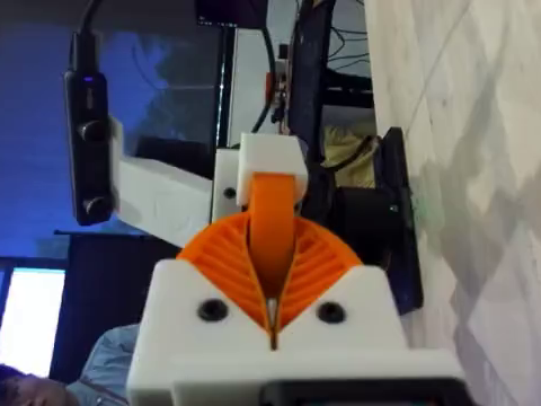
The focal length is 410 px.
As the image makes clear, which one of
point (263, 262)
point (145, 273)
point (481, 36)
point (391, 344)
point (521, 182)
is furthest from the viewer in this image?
point (145, 273)

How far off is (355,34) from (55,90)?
182.1cm

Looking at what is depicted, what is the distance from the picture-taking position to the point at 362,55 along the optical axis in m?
2.336

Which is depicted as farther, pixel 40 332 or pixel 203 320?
pixel 40 332

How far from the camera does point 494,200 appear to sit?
296 millimetres

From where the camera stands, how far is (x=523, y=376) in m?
0.257

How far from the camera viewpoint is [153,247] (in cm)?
200.5

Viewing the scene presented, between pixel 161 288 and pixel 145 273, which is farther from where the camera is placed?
pixel 145 273

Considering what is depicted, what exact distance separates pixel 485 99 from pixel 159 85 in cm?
230.4

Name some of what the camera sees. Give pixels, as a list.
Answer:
- holder [263, 169]

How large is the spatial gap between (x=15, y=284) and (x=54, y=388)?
1.346 metres

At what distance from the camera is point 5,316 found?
2264mm

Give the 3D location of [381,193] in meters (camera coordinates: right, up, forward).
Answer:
(0.117, 0.010, 0.437)

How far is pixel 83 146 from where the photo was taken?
0.997ft

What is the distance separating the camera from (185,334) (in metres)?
0.108

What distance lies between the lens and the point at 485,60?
31.6 cm

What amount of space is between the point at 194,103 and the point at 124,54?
20.46 inches

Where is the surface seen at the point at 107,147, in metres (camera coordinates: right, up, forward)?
(-0.125, 0.043, 0.312)
